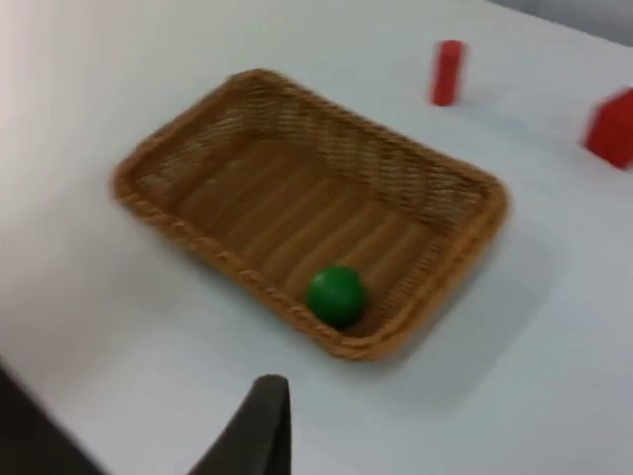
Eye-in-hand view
Depth to the cylinder @ (447, 72), please. In m, please.

0.610

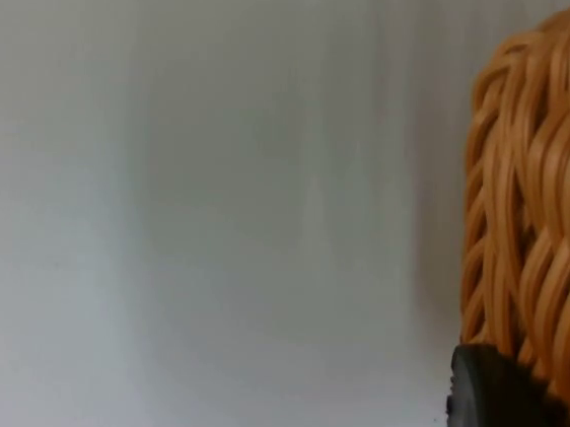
Depth to pixel (93, 371), please. In m, please.

0.176

